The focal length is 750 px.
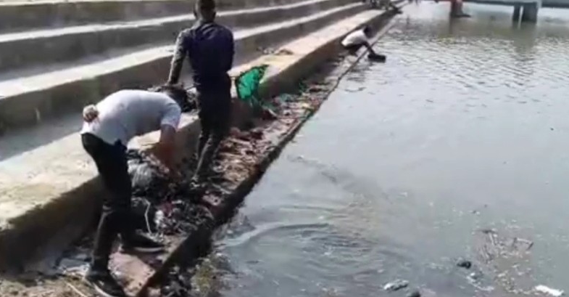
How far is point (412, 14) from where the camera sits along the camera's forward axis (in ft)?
158

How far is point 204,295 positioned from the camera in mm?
5870

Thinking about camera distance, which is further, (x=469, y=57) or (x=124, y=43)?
(x=469, y=57)

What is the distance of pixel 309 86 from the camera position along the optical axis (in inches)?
616

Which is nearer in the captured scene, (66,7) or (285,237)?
(285,237)

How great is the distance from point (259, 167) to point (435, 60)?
14.7m

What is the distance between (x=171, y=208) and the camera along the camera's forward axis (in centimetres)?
683

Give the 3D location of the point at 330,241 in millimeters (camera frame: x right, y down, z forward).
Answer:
(454, 908, 7333)

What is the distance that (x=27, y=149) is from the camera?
7039mm

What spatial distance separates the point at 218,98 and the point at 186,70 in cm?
516

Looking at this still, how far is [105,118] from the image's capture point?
16.0 feet

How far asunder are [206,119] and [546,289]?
3435mm

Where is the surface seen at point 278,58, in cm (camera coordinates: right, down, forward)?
(-12, -182, 1522)

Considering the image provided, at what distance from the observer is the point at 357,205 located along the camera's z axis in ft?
27.9

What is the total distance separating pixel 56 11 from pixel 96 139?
723cm

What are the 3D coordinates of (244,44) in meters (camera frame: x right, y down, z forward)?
(-0.82, -2.14, 15.54)

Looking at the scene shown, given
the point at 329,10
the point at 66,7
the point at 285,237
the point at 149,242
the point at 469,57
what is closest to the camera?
the point at 149,242

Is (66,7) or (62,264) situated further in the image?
(66,7)

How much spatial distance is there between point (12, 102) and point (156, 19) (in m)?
7.00

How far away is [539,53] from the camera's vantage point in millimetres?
26867

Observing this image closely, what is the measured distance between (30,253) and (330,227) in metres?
3.38

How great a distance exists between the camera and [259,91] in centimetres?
1187

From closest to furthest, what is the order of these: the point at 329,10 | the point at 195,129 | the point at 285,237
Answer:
the point at 285,237 → the point at 195,129 → the point at 329,10
